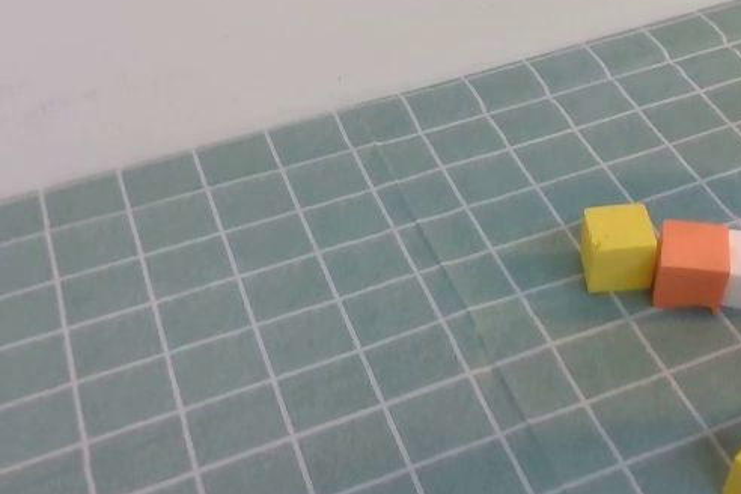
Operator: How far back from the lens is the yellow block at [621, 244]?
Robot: Approximately 495 millimetres.
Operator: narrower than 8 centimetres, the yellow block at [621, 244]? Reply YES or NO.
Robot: YES
